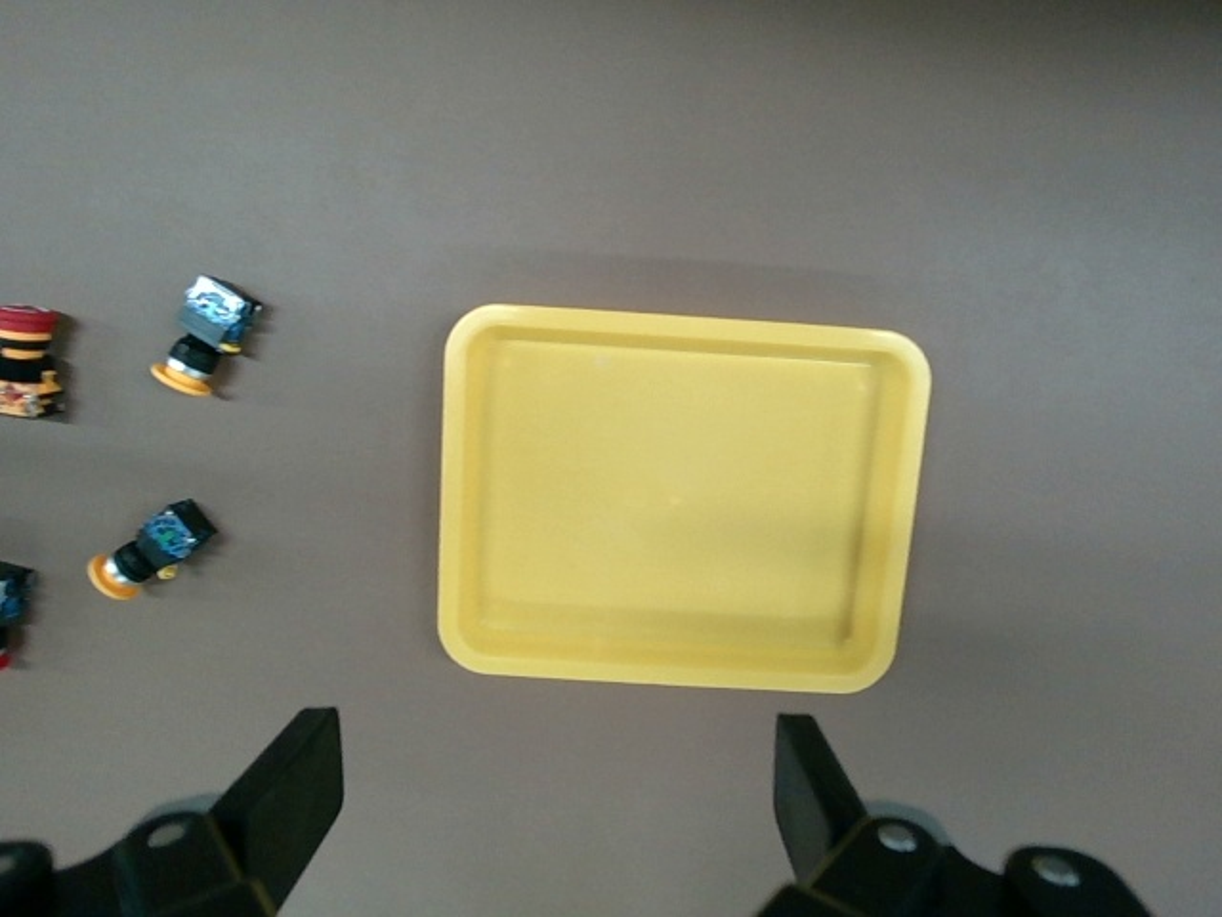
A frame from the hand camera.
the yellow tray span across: 32 centimeters
